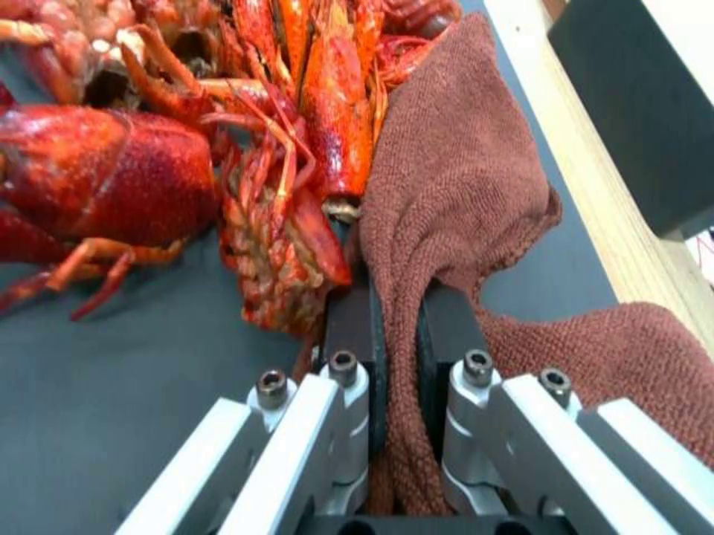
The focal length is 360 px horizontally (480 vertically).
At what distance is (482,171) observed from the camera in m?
0.13

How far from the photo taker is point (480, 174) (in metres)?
0.13

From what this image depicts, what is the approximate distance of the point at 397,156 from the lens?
128mm

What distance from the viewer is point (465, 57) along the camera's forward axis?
0.479ft

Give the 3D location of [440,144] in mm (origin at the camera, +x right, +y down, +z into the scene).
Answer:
(31, -36, 136)

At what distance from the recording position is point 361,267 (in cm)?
12.3

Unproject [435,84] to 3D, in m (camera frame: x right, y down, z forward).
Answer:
(0.030, -0.055, 0.140)

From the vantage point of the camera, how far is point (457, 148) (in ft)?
0.45

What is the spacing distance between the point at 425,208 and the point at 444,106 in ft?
0.12

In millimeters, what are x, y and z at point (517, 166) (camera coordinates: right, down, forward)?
(65, -32, 147)

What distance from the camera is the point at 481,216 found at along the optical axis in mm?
134

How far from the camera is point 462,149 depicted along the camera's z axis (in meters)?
0.14

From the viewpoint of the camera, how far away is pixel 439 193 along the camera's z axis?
125 millimetres
